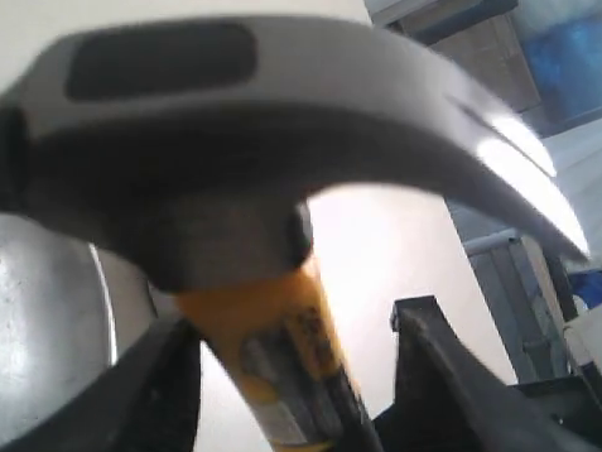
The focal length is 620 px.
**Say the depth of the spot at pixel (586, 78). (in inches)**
132.5

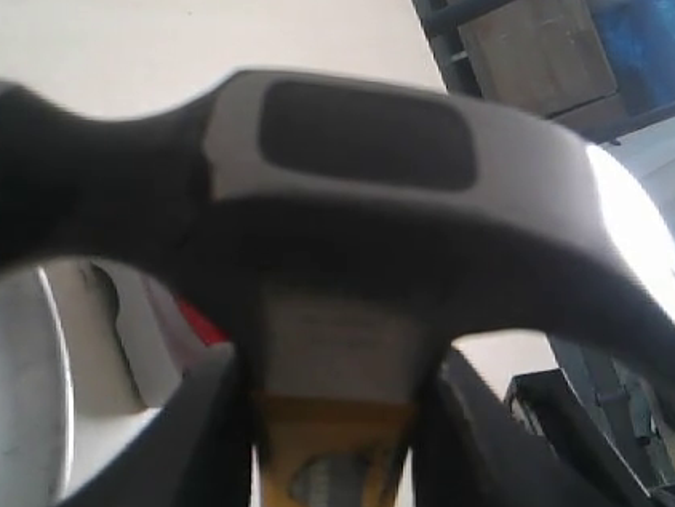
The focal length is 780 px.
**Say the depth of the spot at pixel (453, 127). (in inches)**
2.9

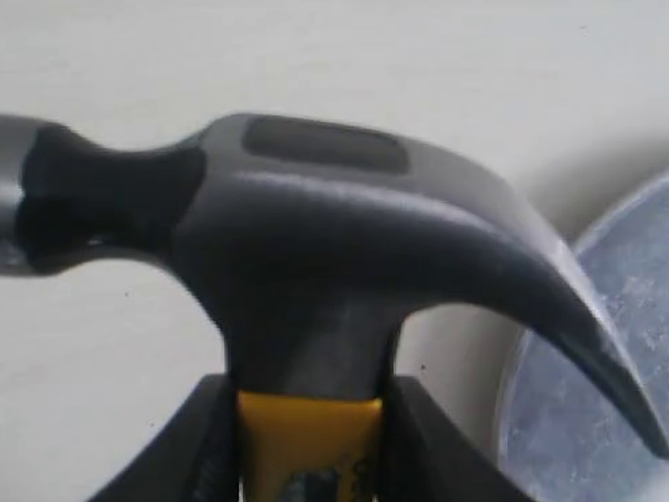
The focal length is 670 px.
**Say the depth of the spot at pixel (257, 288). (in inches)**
3.3

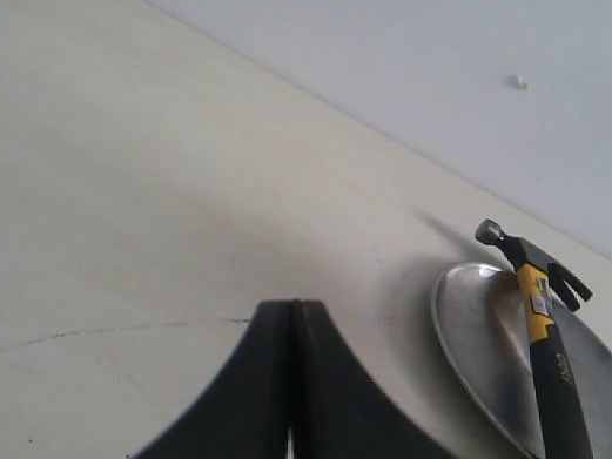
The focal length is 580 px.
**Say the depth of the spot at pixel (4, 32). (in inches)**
18.2

